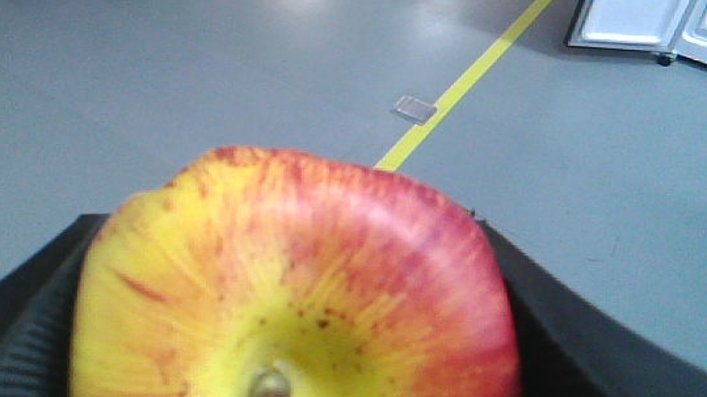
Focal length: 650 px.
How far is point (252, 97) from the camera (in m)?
2.045
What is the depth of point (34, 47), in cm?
220.2
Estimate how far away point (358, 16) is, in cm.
252.2
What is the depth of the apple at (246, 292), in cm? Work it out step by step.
True size: about 5.9 cm
Endpoints: (78, 292), (504, 292)
Size in the image = 504 - 78 = 426 px
Depth = focal length * true size / size in the image = 650 * 5.9 / 426 = 9.0 cm
